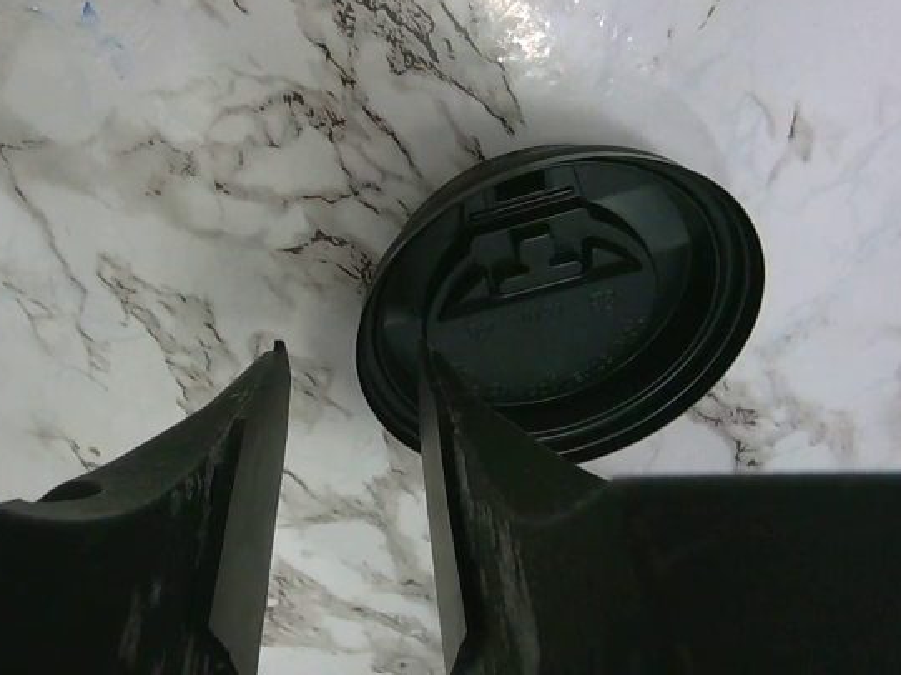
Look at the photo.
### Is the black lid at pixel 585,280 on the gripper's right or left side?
right

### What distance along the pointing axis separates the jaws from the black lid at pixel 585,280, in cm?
1.8 cm

